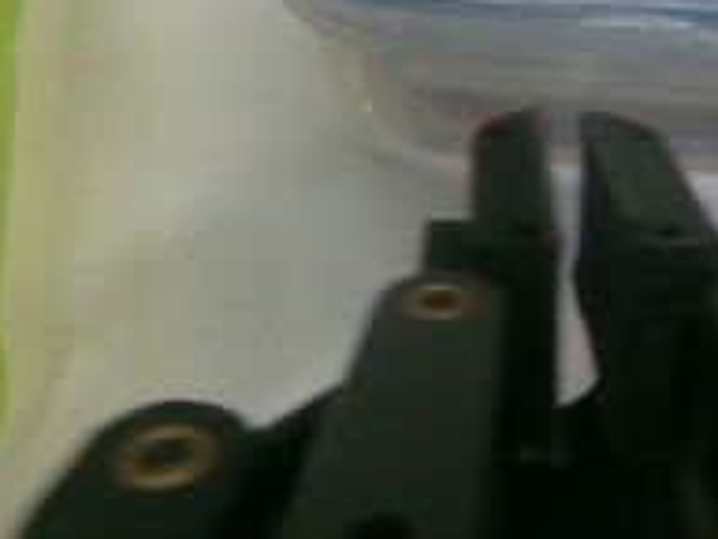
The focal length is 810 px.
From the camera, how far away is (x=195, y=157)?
17.2 cm

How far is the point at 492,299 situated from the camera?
7.7cm

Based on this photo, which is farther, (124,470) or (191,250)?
(191,250)

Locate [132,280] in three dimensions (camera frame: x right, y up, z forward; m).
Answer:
(-0.042, -0.002, 0.166)

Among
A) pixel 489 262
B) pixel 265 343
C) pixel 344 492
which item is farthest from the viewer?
pixel 265 343

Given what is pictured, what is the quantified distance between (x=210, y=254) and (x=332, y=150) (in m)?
0.03

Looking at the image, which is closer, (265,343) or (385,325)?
(385,325)

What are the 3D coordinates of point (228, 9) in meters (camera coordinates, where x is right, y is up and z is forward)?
(-0.028, 0.057, 0.181)

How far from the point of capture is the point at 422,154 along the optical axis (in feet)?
0.53

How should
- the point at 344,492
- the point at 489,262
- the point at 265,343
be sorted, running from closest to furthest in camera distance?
the point at 344,492
the point at 489,262
the point at 265,343

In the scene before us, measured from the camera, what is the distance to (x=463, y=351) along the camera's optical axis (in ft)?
0.23

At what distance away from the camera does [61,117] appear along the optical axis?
0.18m

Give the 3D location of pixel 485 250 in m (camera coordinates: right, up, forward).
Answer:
(0.014, 0.002, 0.085)

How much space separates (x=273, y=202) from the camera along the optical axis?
168 mm

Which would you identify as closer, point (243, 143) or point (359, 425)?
point (359, 425)

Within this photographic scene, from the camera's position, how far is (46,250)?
0.17 m

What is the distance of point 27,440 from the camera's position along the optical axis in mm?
159

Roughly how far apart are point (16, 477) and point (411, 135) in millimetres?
92

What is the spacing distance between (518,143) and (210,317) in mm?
80

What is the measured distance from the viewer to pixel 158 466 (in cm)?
6.5

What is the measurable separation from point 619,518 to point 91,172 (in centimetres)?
12.2

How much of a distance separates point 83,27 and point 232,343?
0.08 m
